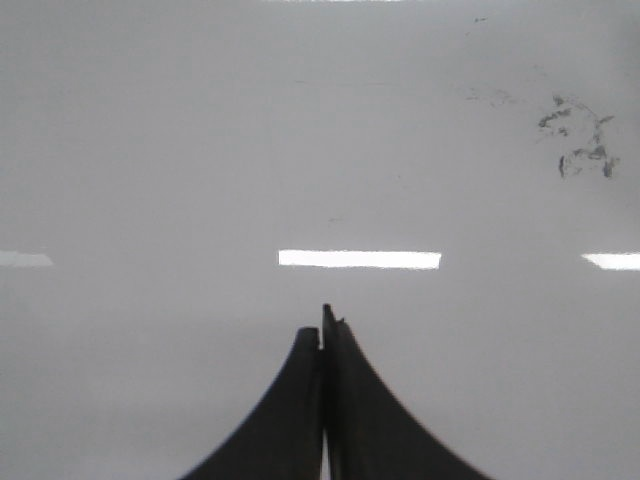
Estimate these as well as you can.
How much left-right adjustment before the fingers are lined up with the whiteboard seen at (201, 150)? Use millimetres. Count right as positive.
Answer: -82
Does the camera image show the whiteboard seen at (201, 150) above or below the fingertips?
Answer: above
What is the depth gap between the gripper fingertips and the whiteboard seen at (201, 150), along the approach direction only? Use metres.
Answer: 0.241
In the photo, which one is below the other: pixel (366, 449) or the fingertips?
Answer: pixel (366, 449)
